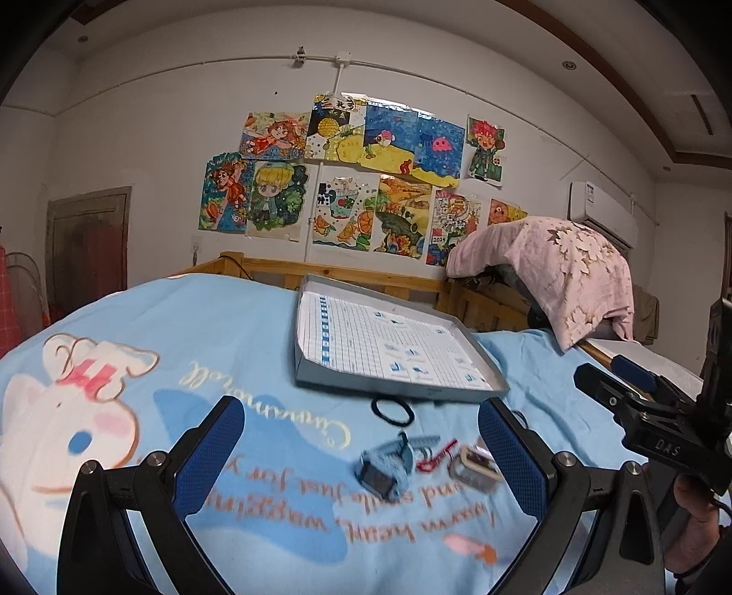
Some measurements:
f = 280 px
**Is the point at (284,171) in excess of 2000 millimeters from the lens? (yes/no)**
no

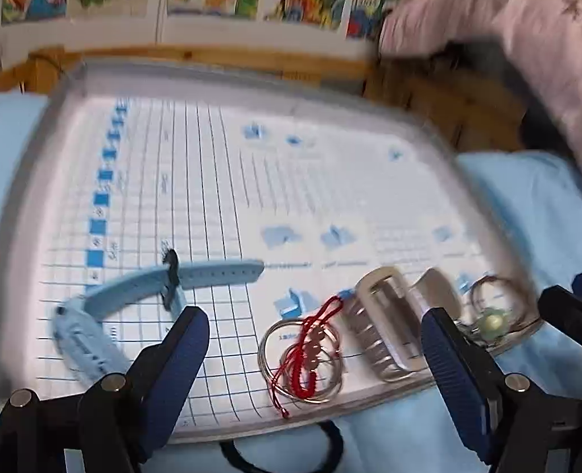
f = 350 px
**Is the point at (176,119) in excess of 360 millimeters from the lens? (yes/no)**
no

